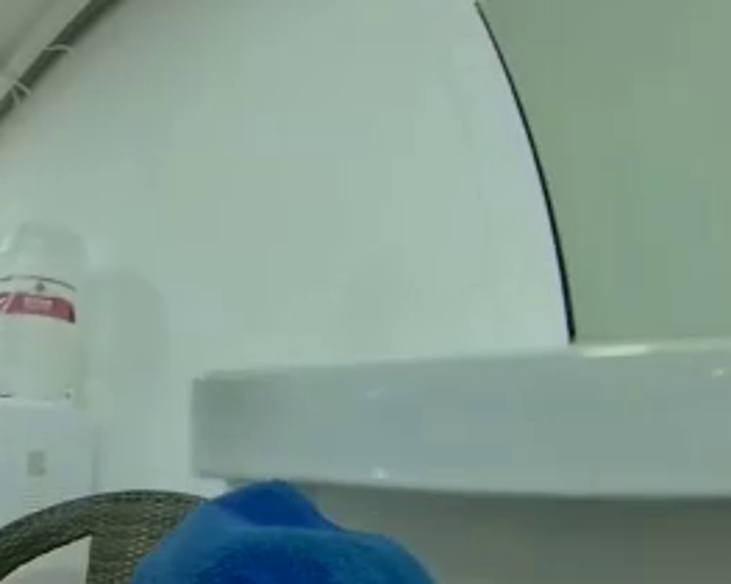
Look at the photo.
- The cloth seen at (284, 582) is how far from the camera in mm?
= 83
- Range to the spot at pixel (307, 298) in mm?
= 798
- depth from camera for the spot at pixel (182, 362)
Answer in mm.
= 848
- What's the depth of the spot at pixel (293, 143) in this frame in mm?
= 942
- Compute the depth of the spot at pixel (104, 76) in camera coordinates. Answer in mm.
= 1458
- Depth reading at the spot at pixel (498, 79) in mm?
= 819
